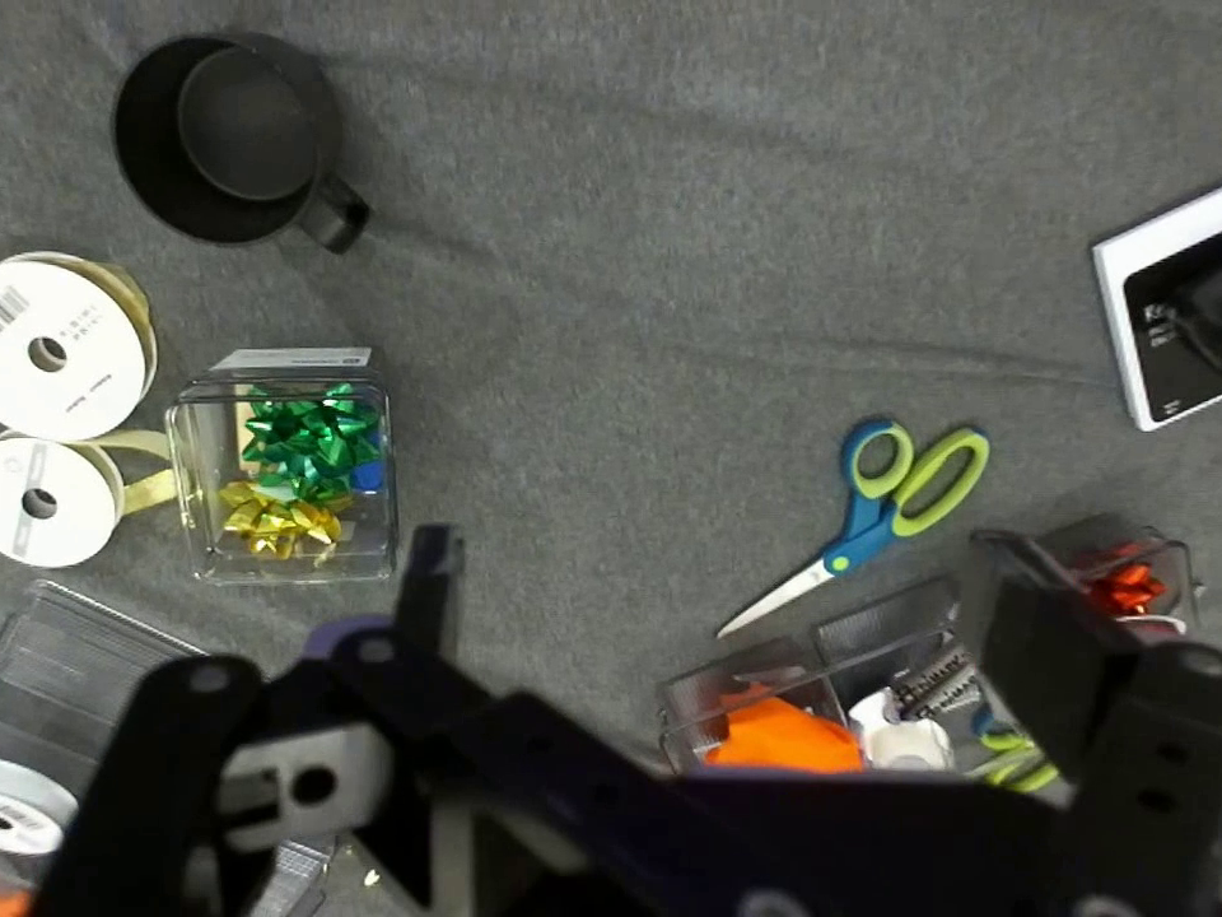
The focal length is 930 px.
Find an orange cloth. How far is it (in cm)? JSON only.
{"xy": [780, 736], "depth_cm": 57.4}
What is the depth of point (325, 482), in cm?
47.5
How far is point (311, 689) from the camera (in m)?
0.114
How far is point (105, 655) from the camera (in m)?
0.596
